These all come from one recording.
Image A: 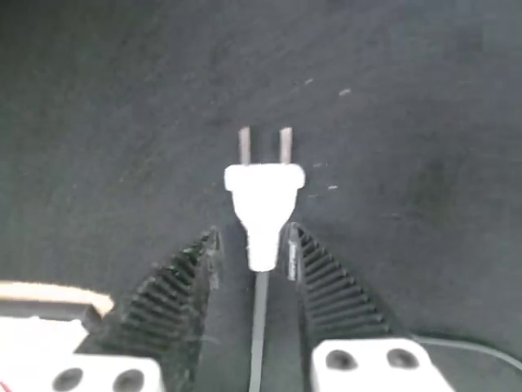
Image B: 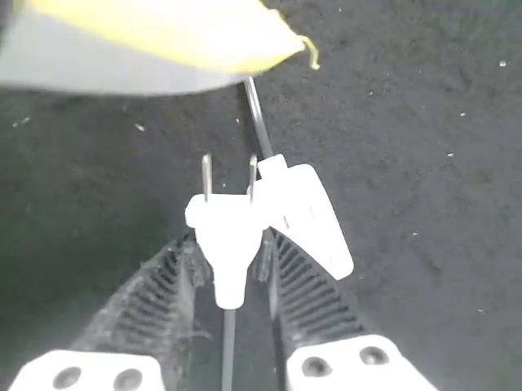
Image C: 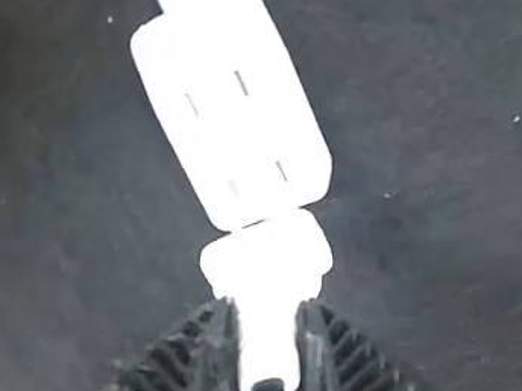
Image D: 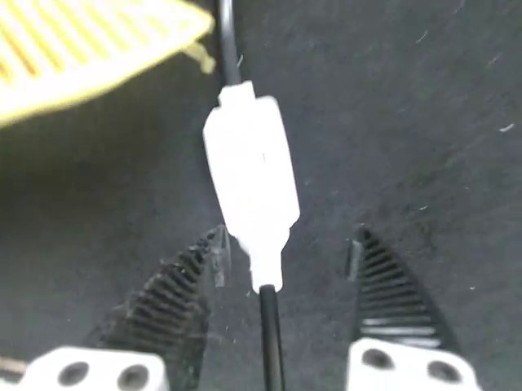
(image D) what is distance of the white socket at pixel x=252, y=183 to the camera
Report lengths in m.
0.133
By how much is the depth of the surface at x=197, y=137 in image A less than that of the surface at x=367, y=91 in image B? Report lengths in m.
0.057
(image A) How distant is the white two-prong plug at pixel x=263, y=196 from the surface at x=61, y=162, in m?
0.065
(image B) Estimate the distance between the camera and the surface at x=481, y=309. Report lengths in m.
0.193
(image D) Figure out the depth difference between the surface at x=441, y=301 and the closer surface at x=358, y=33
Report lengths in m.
0.054
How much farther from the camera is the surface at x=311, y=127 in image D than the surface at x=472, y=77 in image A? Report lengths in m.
0.036
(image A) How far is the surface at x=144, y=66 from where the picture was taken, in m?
0.110
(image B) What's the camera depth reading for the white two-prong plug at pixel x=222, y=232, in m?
0.123
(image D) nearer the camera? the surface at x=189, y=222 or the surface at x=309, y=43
surface at x=309, y=43
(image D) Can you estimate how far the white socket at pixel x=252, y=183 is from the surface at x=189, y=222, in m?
0.049
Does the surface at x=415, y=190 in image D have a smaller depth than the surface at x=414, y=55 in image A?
no
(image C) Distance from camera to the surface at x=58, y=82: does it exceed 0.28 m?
no
